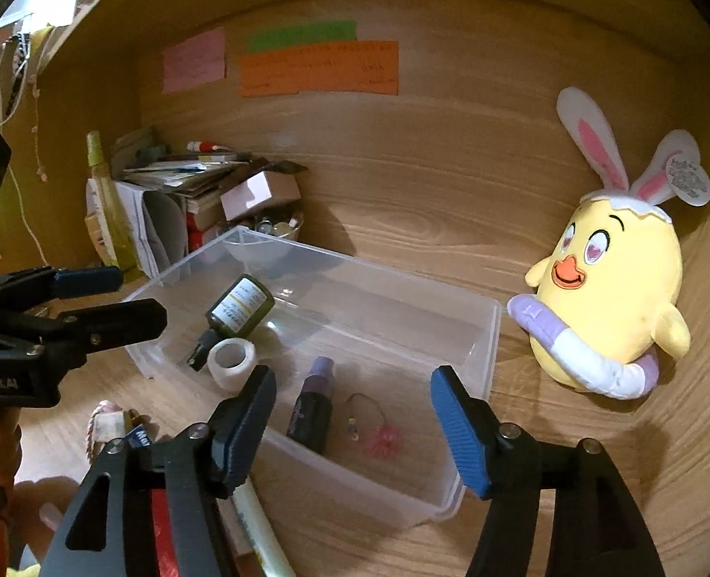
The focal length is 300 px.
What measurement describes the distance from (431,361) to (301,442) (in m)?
0.139

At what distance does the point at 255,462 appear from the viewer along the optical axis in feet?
0.561

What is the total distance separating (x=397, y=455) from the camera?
182mm

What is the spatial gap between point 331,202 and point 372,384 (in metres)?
0.231

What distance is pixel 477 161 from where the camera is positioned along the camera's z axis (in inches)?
10.88

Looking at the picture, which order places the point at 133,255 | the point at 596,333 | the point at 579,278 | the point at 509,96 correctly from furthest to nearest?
the point at 133,255 → the point at 509,96 → the point at 579,278 → the point at 596,333

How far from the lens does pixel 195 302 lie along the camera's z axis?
251mm

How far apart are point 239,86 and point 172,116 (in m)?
0.158

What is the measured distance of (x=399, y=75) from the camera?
25.4 centimetres

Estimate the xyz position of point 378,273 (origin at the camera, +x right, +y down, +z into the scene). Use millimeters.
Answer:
(19, -12, 238)

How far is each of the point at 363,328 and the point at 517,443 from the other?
0.220m

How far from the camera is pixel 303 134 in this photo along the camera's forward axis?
1.074ft

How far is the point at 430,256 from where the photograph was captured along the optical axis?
355 millimetres

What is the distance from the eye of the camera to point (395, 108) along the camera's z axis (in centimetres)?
27.7

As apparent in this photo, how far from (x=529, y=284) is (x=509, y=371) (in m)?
0.114

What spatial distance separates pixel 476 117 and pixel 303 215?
0.815 feet

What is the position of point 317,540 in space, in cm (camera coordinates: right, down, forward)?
(-2.2, 14.9, 13.1)

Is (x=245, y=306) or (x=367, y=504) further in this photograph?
(x=245, y=306)

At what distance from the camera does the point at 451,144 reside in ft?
0.910

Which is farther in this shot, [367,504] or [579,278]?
[579,278]

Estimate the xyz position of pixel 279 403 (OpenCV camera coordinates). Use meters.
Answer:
(-0.058, 0.089, 0.214)

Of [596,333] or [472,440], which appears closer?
[472,440]

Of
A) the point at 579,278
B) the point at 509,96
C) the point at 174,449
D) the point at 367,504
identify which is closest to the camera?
the point at 174,449
